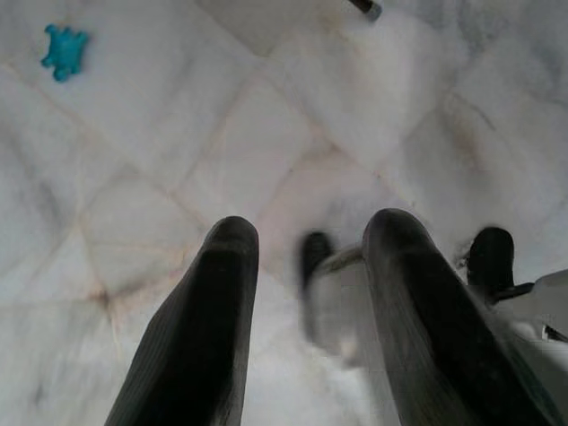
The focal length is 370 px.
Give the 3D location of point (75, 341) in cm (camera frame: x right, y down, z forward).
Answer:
(-38.7, 23.9, 68.5)

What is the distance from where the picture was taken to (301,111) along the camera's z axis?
657mm

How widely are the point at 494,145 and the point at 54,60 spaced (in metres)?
0.805

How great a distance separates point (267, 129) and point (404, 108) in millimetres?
245

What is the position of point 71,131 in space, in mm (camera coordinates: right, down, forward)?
(-389, -149, 672)

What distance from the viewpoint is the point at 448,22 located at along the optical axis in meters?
0.644

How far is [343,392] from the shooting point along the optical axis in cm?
67.0

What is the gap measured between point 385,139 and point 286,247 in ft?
0.855

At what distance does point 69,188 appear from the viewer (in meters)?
0.677

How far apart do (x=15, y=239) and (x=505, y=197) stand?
2.943ft

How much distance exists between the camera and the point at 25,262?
27.02 inches

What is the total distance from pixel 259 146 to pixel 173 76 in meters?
0.200

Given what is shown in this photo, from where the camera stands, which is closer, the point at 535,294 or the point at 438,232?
the point at 535,294

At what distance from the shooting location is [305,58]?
0.654 meters

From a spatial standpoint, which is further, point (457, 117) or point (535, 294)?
point (457, 117)

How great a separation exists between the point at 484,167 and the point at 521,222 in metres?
0.119

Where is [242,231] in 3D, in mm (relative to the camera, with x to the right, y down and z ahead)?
(-10, 4, 88)

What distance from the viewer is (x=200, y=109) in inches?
26.10

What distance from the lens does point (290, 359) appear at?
0.671 metres

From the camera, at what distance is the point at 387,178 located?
2.155 ft
